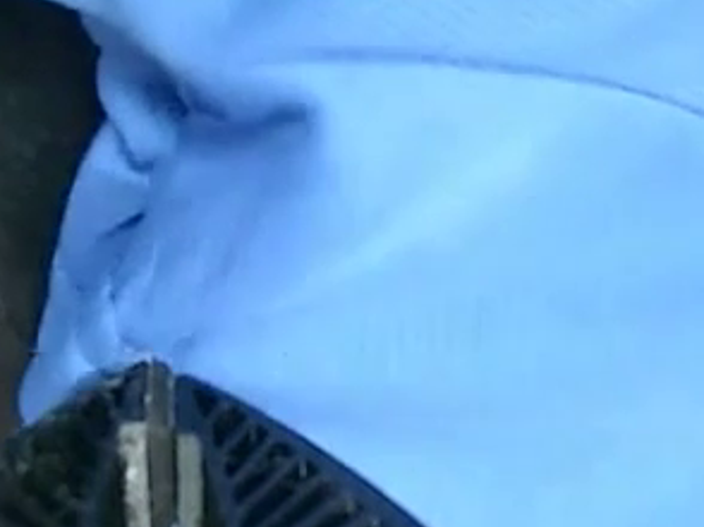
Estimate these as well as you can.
What's the distance to the surface at (41, 49) from the camera position? Report lengths in centimeters. A rough figure will do. Leave out the unit.
12

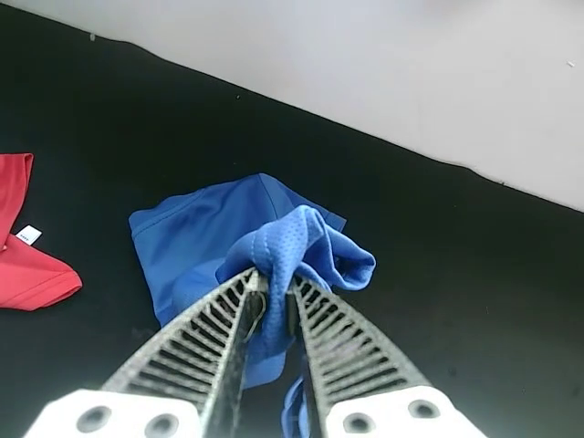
What's the distance to the surface at (64, 358) from the camera position? Report lengths in centimeters. A rough figure will do. Leave out the unit.
33

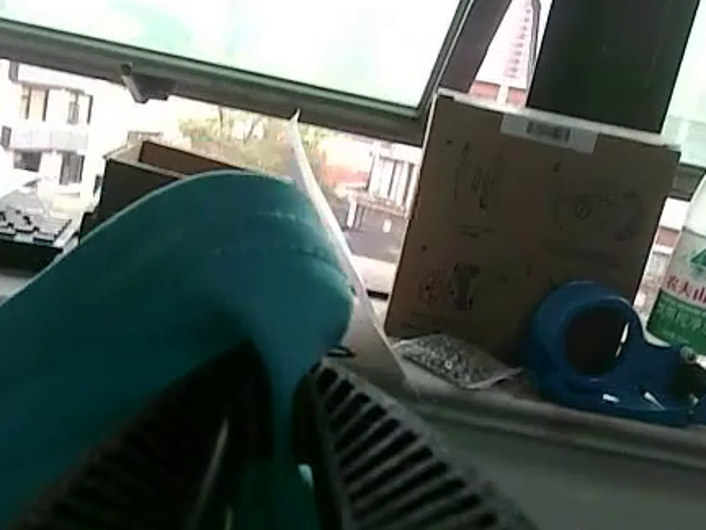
What's the distance to the surface at (577, 8) from the camera position? Report lengths in centimeters. A rough figure will do. Leave out the unit.
62

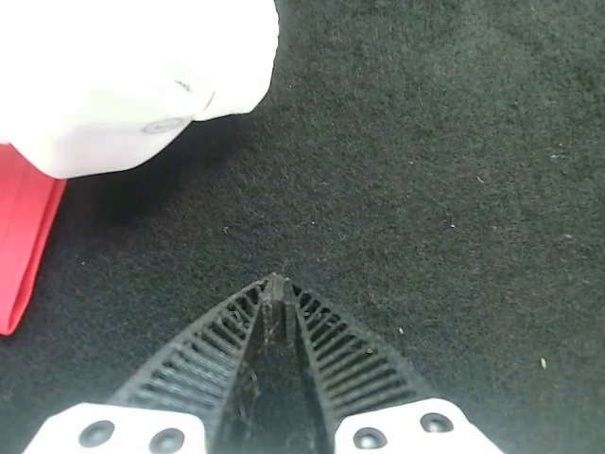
What's the distance to the surface at (71, 222) from the camera position? Report lengths in centimeters. A rough figure will do. Leave out the unit.
14

